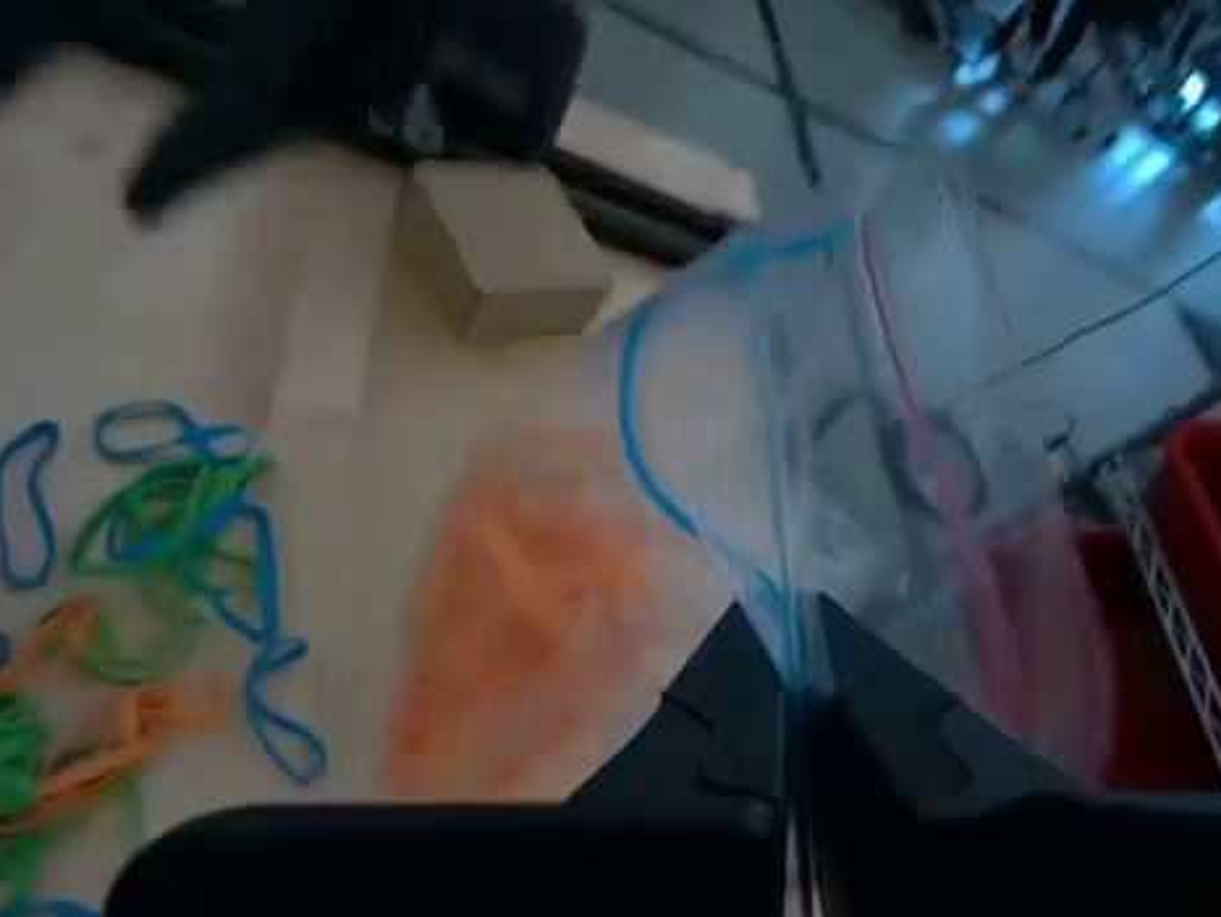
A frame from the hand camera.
distance from camera to the small cardboard box: 53 centimeters.
the small cardboard box physical width: 13 centimeters.
